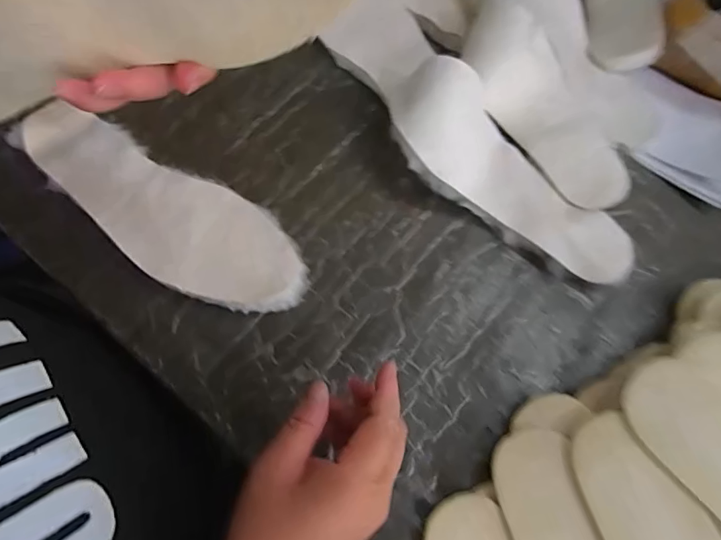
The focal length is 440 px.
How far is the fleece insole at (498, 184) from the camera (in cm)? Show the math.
Opposite edges: (415, 70), (618, 283)
Actual size ≈ 25.9 cm
Size in the image = sqrt((618 - 415)^2 + (283 - 70)^2) = 294 px
Depth = focal length * actual size / size in the image = 440 * 25.9 / 294 = 38.8 cm
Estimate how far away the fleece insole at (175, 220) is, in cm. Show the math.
Opposite edges: (12, 131), (302, 298)
Actual size ≈ 28.5 cm
Size in the image = sqrt((302 - 12)^2 + (298 - 131)^2) = 335 px
Depth = focal length * actual size / size in the image = 440 * 28.5 / 335 = 37.4 cm
